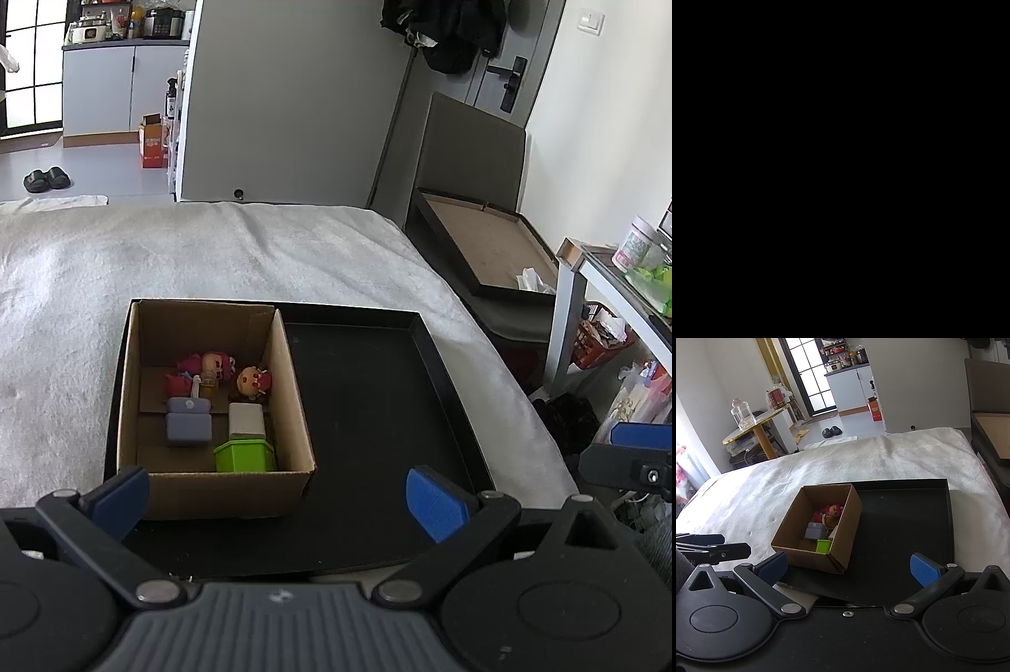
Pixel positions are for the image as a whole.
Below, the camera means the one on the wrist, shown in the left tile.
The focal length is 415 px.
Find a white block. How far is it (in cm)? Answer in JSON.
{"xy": [247, 418], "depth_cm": 38.8}
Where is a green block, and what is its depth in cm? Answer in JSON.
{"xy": [244, 455], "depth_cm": 32.9}
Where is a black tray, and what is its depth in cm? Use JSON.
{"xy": [374, 412], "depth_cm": 45.5}
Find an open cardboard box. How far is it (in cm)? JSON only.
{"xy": [207, 490], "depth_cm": 28.6}
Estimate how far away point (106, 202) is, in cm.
158.8
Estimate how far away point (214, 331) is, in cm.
41.2
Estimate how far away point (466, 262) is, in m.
0.72
